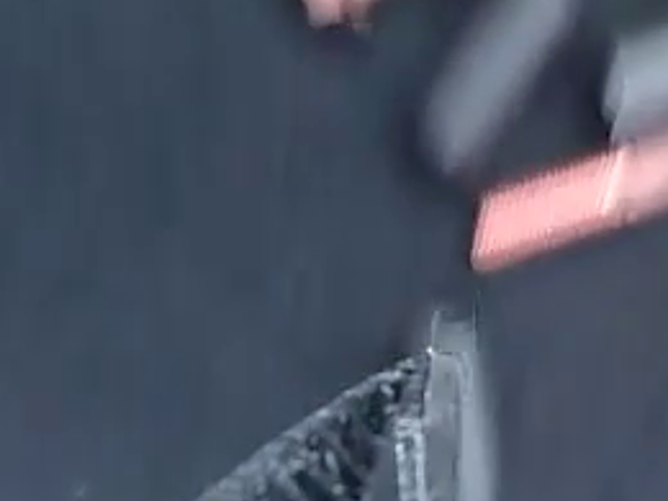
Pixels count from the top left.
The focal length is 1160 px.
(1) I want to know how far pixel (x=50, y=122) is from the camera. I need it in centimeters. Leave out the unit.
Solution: 23.2
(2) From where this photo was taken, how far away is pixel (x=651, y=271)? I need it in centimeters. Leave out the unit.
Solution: 22.0
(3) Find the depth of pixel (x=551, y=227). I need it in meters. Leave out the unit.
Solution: 0.219
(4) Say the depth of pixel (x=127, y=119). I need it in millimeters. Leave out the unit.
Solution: 230
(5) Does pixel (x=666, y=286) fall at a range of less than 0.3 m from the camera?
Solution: Yes.
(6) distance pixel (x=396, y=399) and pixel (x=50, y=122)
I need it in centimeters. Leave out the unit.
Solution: 12.9
